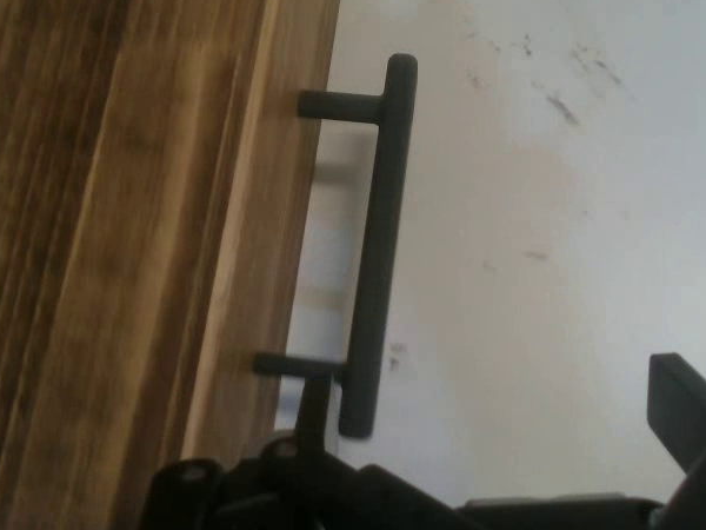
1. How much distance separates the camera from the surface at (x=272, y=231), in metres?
0.319 m
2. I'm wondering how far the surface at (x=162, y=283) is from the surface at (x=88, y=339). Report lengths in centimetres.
3.1 cm
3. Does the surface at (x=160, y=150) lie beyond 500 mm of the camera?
No
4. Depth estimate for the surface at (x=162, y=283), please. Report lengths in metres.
0.253 m
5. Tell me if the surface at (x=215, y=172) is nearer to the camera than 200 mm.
No
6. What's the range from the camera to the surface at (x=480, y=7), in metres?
0.424 m
